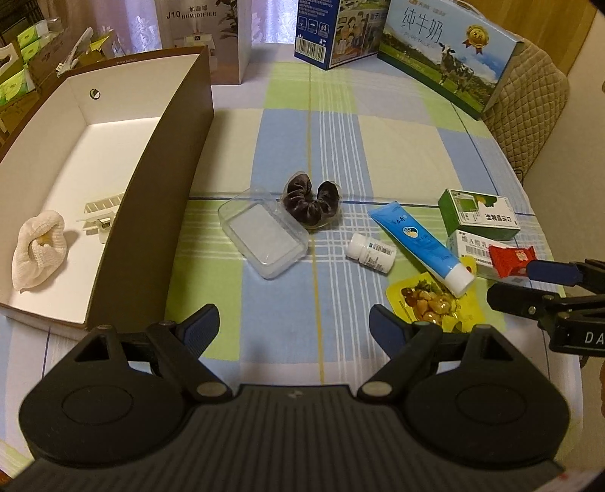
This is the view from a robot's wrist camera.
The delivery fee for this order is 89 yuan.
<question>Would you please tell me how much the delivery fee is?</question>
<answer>89 yuan</answer>
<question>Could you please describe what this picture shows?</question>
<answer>A black robot gripper is in front of a table holding small items such as a tube, a white bottle, a clear plastic container and scrunchies, with a large open box on the left.</answer>
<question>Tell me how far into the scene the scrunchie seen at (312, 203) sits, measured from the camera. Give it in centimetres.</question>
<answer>27.5 cm</answer>
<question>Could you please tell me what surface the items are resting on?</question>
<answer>A table with a plaid tablecloth</answer>
